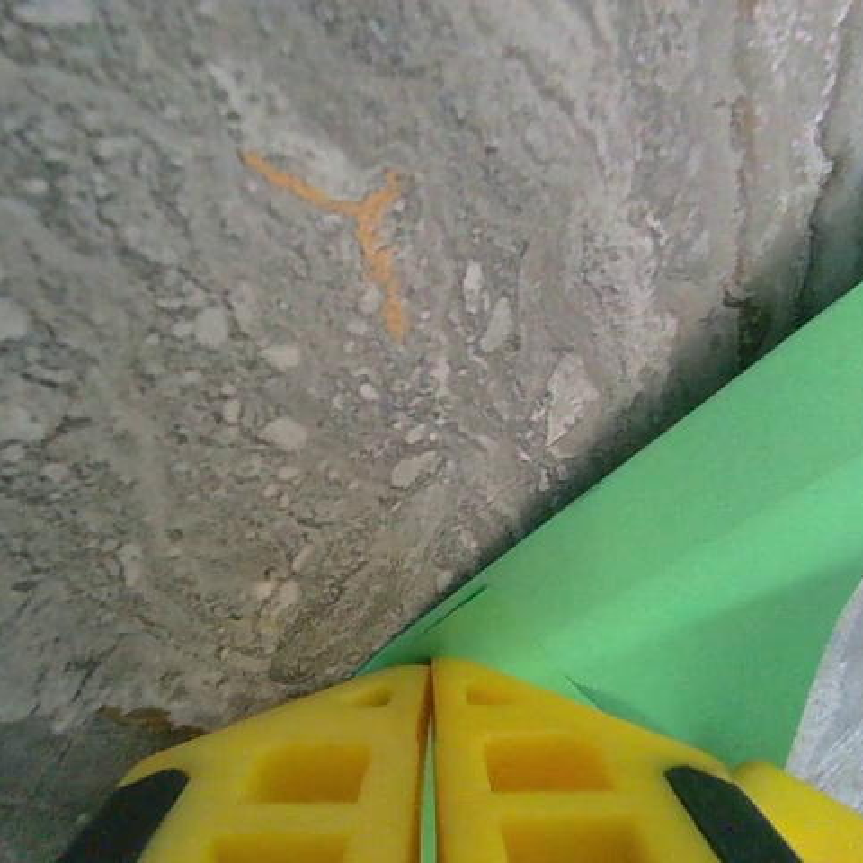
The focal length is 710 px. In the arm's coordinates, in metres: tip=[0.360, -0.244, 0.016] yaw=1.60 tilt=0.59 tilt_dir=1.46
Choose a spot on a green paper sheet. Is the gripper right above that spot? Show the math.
Green paper sheet: pixel (590, 603)
Spot straight below the gripper: (417, 695)
Error right in the image ≈ 0.024 m
Error up in the image ≈ 0.008 m
Image right, in the arm's axes = (cos(yaw), sin(yaw)) = (cos(1.60), sin(1.60)) = (-0.029, 1.000)
Image up, in the arm's axes = (-sin(yaw), cos(yaw)) = (-1.000, -0.029)
Move = error right × image right + error up × image up = 0.024 × (-0.029, 1.000) + 0.008 × (-1.000, -0.029) = (-0.009, 0.024) m
New position = tip + move = (0.360, -0.244) + (-0.009, 0.024) = (0.351, -0.220) m
Distance to move = √((-0.009)² + 0.024²) = 0.026 m
Lined up (within 0.02 m)? 0.026 ≥ 0.02, so no
